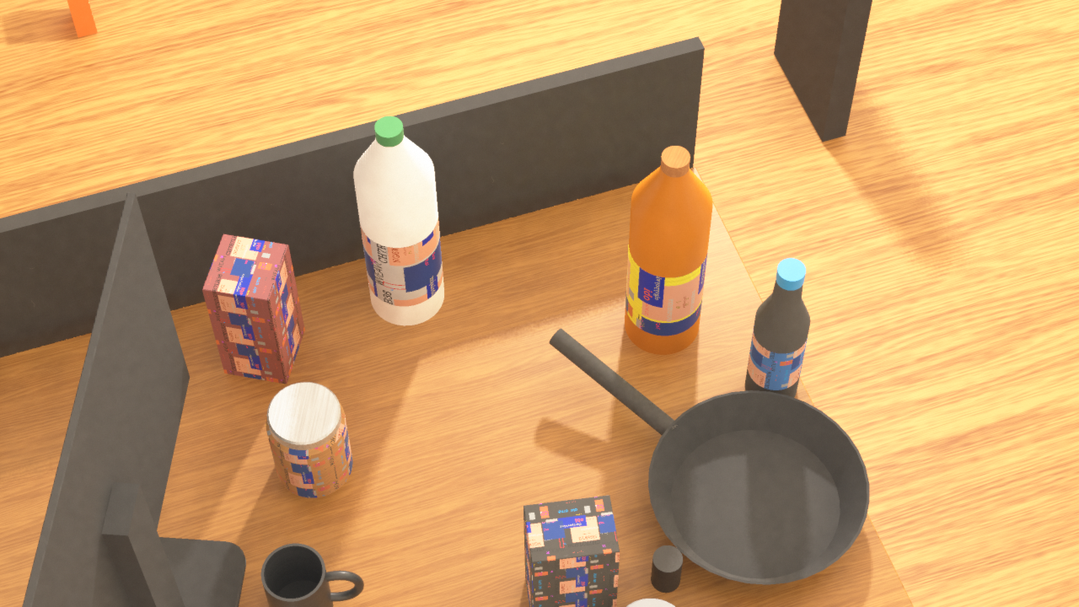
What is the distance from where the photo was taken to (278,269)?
2.06 meters

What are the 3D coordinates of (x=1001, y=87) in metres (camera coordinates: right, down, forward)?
(0.876, -0.410, 3.580)

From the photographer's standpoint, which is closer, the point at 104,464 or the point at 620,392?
the point at 104,464

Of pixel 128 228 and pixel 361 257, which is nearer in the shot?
pixel 128 228

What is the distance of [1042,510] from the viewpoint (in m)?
3.07

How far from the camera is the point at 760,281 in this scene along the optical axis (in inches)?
131.05

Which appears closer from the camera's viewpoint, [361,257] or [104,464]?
[104,464]

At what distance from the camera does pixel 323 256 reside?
230.5cm

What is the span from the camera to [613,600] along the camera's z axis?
1.96m

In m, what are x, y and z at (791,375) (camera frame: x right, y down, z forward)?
(0.280, 0.080, 2.106)

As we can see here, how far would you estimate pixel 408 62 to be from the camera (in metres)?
3.62

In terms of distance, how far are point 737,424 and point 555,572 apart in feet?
1.13

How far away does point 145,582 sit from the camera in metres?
1.84

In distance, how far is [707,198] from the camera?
2.02 meters

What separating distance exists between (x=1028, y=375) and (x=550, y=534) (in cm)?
156.6

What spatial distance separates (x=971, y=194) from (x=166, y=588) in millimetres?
1973

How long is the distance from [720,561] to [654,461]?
0.425 ft

